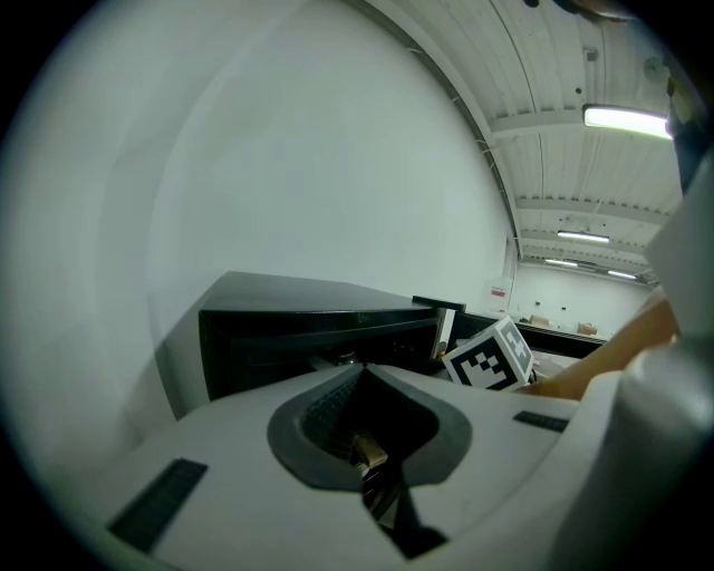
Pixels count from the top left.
Input: Tell me the distance from the viewpoint to the fridge @ (311,323). (in cm) Answer in JSON.
Output: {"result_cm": 14.3}
Input: Give the depth of pixel (385,155) relative to the camera. (in cm) Answer in JSON.
Output: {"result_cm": 59.7}
Input: How far apart, point to point, are pixel (349,206) and the fridge @ (311,323)? (in cm) Answer in JSON.
Output: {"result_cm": 50.0}
Input: Depth reading at pixel (493,170)? (in cm) Answer in JSON.
Output: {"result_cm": 167.7}
Input: Which lies at the greater depth: pixel (349,206) or pixel (237,171)? Answer in JSON.
Output: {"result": "pixel (349,206)"}
